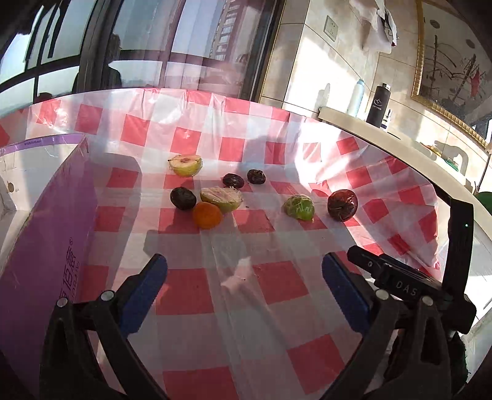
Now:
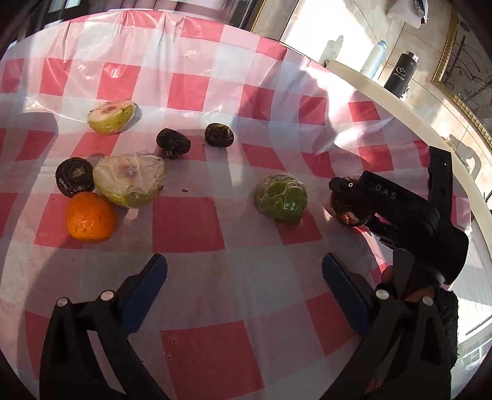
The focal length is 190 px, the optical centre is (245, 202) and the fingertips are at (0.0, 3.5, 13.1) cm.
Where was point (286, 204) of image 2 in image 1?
[303, 208]
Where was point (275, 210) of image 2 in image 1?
[297, 213]
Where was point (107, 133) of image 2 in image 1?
[186, 175]
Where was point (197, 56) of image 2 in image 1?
[236, 125]
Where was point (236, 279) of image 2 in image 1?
[283, 243]
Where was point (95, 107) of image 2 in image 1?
[172, 157]
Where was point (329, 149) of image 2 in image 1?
[327, 177]
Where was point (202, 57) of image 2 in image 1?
[239, 126]
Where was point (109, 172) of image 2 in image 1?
[212, 194]
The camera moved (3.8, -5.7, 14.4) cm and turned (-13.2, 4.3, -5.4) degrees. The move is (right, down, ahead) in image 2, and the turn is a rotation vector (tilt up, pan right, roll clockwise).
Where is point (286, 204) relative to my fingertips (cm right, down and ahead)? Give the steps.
Match in image 1: (303, 208)
Lens distortion: small
With the camera's turn undone = (303, 208) rotated by (13.2, -4.3, 5.4) degrees = (290, 169)
Disparity in y = 169 - 204 = -35 px
Pixels from centre = 169 - 202 = -33 px
Depth = (focal length × move down - pixels from centre × move ahead) / disparity = (190 × (-5.7) - (-33) × 14.4) / (-35) = (-1083 - (-475.2)) / (-35) = -607.8 / (-35) = 17.4 cm
Right of the camera = (x - centre x) × depth / focal length = (286 - 245) × 17.4 / 190 = 3.8 cm
Down from the camera = (y - centre y) × depth / focal length = (204 - 202) × 17.4 / 190 = 0.2 cm
From the fingertips = (right, down, depth) - fingertips = (3.8, 0.2, 17.4) - (0.0, 3.5, 13.1) = (3.8, -3.3, 4.3) cm
Between the fingers? no
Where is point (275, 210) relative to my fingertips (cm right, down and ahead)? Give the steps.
Match in image 1: (297, 213)
Lens distortion: small
With the camera's turn undone = (297, 213) rotated by (13.2, -4.3, 5.4) degrees = (283, 173)
Disparity in y = 173 - 210 = -37 px
Pixels from centre = 173 - 202 = -29 px
Depth = (focal length × move down - pixels from centre × move ahead) / disparity = (190 × (-5.7) - (-29) × 14.4) / (-37) = (-1083 - (-417.6)) / (-37) = -665.4 / (-37) = 18.0 cm
Right of the camera = (x - centre x) × depth / focal length = (275 - 245) × 18.0 / 190 = 2.8 cm
Down from the camera = (y - centre y) × depth / focal length = (210 - 202) × 18.0 / 190 = 0.8 cm
From the fingertips = (right, down, depth) - fingertips = (2.8, 0.8, 18.0) - (0.0, 3.5, 13.1) = (2.8, -2.7, 4.9) cm
Between the fingers? no
